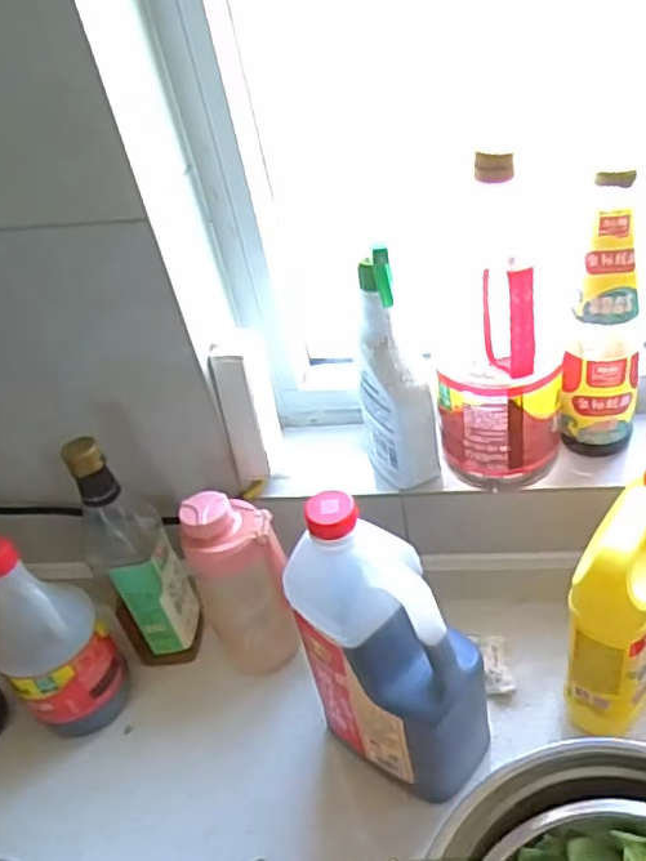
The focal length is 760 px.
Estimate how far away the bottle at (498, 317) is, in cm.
64.4
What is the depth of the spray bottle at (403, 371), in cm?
64.0
